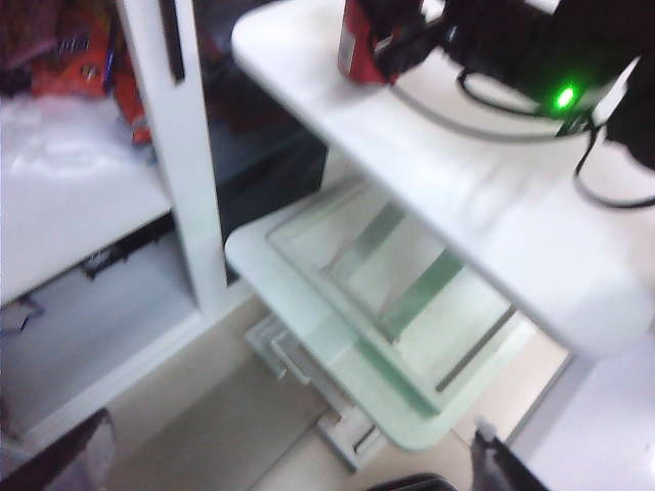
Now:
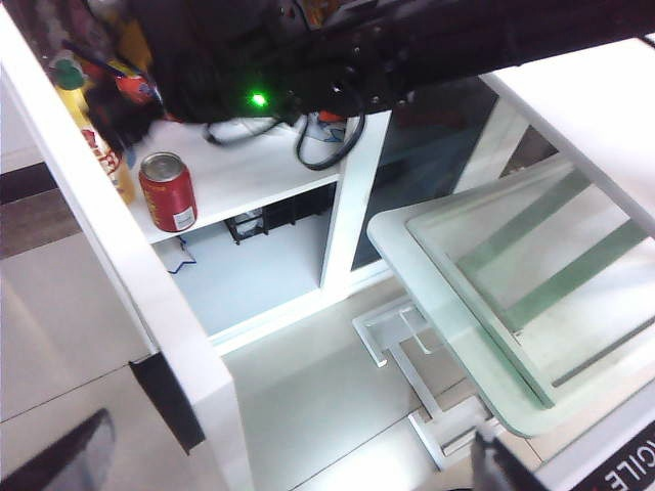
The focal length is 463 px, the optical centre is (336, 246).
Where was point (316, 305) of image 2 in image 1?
[201, 327]
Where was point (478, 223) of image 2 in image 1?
[346, 221]
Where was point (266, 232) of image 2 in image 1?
[126, 258]
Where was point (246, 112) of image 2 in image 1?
moved
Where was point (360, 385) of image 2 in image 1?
[263, 402]
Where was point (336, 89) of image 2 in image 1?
moved
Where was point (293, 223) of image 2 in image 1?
[156, 240]
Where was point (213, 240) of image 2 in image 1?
[63, 281]
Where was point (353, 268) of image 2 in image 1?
[230, 283]
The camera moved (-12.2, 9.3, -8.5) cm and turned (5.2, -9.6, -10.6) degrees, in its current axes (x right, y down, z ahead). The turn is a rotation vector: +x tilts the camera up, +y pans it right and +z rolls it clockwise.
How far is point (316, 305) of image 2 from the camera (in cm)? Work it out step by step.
Same point in image 1: (201, 327)
Lens distortion: small
Corrected for the turn = (201, 327) rotated by (-5.2, 9.6, 10.6) degrees = (264, 348)
Disparity in x = 264 - 316 = -52 px
Pixels from centre = 264 - 336 = -72 px
Depth = (focal length * move right - pixels from centre * move ahead) / disparity = (463 * (-12.2) - (-72) * (-8.5)) / (-52) = (-5648.6 - 612) / (-52) = -6260.6 / (-52) = 120.4 cm
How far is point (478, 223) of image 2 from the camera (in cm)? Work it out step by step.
Same point in image 1: (346, 221)
Lens distortion: small
Corrected for the turn = (346, 221) rotated by (-5.2, 9.6, 10.6) degrees = (425, 272)
Disparity in x = 425 - 478 = -53 px
Pixels from centre = 425 - 336 = 89 px
Depth = (focal length * move right - pixels from centre * move ahead) / disparity = (463 * (-12.2) - 89 * (-8.5)) / (-53) = (-5648.6 - (-756.5)) / (-53) = -4892.1 / (-53) = 92.3 cm
